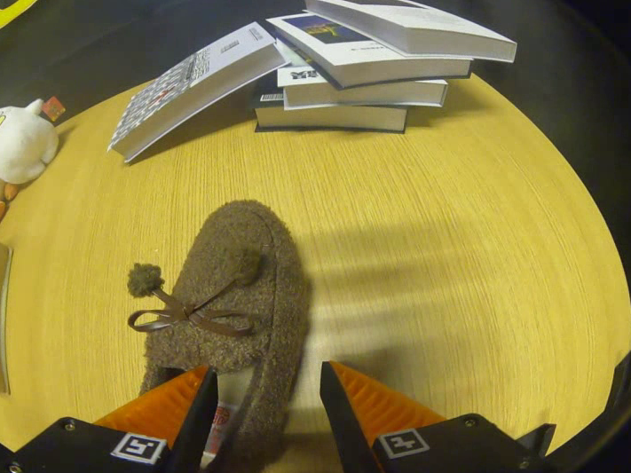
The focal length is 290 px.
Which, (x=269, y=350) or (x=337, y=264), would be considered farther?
(x=337, y=264)

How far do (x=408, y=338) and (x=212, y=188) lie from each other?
22.9cm

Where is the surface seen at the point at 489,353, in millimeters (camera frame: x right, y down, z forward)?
(142, 100, 182)

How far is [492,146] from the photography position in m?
0.274

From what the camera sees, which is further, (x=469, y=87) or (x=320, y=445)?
(x=469, y=87)

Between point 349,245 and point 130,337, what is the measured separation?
0.209m

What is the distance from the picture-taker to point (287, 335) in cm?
16.9

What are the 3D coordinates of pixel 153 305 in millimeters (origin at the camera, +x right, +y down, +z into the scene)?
(-137, 67, 213)

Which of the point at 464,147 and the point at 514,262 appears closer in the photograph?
the point at 514,262

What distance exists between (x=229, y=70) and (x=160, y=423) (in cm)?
31.7

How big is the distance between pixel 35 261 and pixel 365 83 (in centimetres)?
46.0

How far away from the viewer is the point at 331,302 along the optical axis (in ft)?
0.696

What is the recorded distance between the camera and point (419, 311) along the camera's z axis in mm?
204

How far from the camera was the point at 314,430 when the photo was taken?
0.161 meters

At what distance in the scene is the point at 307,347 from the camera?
0.196 m

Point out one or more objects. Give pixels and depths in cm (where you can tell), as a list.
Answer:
- white plush duck (1,157)
- brown fuzzy slipper (233,315)
- round wooden table (446,260): 22.1 cm

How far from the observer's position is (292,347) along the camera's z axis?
170mm

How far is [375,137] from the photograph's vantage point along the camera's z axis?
0.281 metres
